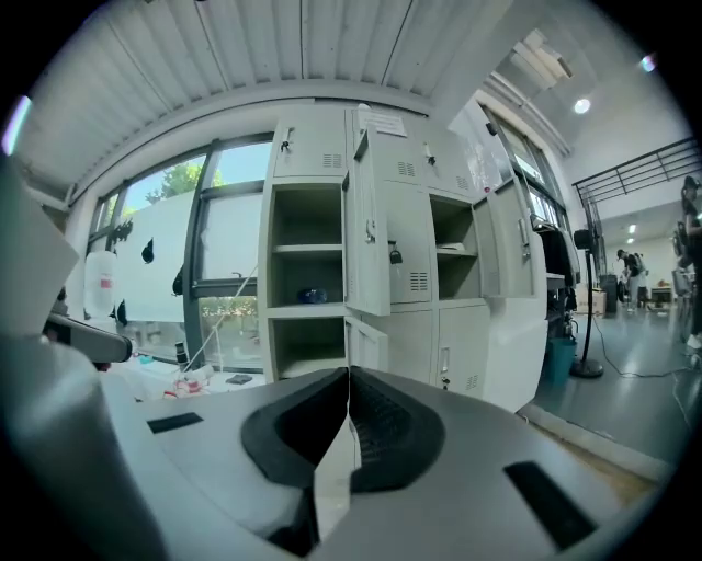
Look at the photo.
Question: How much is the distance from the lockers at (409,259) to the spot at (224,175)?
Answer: 71.8 inches.

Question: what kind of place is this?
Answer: an indoor workspace or lab

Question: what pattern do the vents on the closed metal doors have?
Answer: they're rows of short horizontal slits.

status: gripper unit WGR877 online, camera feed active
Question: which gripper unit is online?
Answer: the gripper unit that's online is WGR877.

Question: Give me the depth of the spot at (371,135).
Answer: 11.3 inches.

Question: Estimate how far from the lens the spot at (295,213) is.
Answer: 27.5 inches.

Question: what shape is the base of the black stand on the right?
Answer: round and flat

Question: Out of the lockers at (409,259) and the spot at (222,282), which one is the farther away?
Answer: The spot at (222,282).

